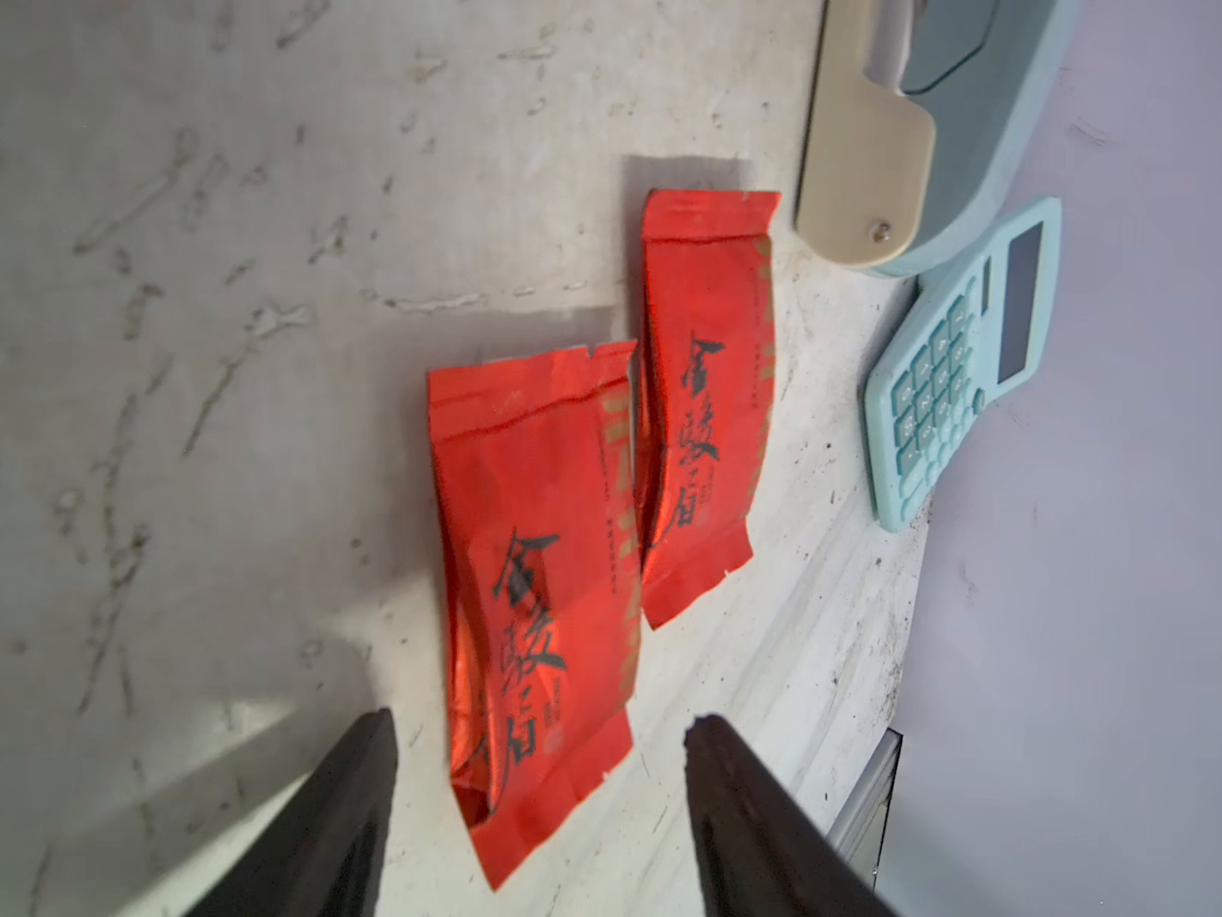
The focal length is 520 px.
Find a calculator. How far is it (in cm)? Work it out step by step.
Location: (965, 348)
Edges: (868, 455), (1061, 223)
Apparent span = √((1061 − 868)² + (455 − 223)²) = 302 px
Real span ≈ 15.4 cm
Depth = focal length × real span / apparent span = 520 × 15.4 / 302 = 26.5 cm
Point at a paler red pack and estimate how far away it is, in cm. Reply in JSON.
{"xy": [527, 422], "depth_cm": 10.0}
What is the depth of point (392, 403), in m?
0.09
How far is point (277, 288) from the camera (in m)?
0.08
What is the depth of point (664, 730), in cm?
18.4
